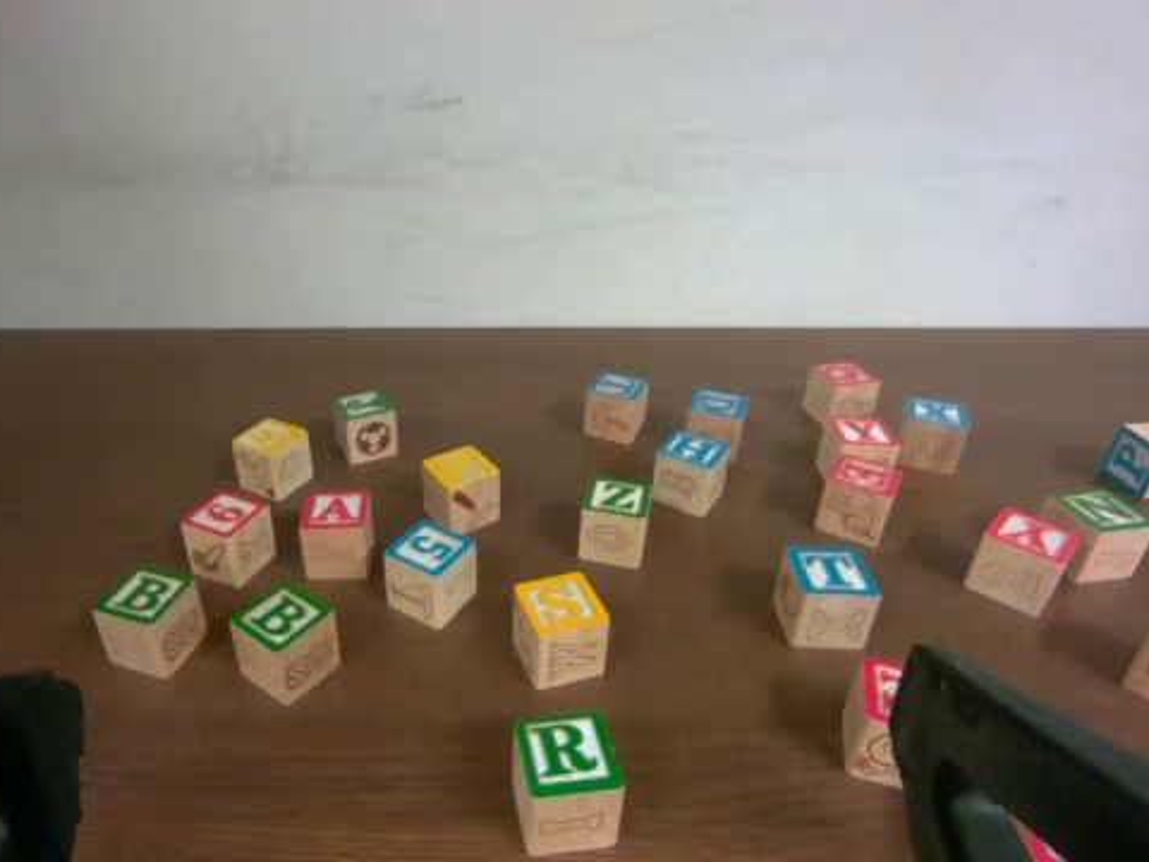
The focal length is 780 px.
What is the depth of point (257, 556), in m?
0.368
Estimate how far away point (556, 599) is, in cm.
30.8
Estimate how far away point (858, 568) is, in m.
0.322
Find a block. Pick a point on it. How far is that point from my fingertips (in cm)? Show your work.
Where the fingertips would meet: at (455, 707), depth ≈ 9.5 cm
Block: at (336, 508), depth ≈ 36.3 cm
Forward = object depth − fingertip depth = 36.3 − 9.5 = 26.8 cm
Right of the fingertips ≈ -5.8 cm
Down from the fingertips ≈ 0.2 cm
Straight-line distance = √(forward² + right² + down²) = √(26.8² + (-5.8)² + 0.2²) = 27.4 cm
